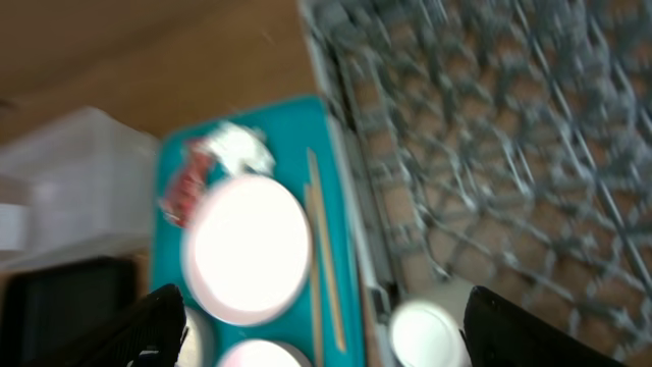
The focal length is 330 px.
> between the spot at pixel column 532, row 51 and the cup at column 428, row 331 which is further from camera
spot at pixel column 532, row 51
